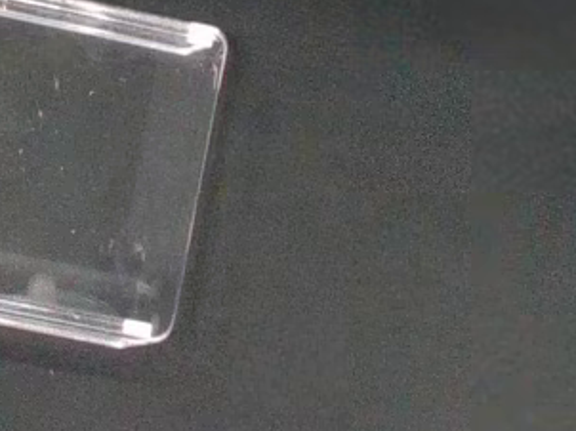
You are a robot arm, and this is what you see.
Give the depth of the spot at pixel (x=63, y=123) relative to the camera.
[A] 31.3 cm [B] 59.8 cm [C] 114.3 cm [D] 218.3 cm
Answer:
A
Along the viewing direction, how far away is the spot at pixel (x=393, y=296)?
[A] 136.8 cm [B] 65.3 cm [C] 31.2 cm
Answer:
C
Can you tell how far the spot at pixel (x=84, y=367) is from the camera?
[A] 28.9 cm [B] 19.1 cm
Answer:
A
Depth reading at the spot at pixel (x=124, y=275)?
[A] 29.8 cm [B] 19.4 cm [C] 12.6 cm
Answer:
A
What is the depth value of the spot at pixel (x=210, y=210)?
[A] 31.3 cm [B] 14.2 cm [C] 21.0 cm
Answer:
A
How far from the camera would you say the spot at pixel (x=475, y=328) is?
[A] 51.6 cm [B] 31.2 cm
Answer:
B
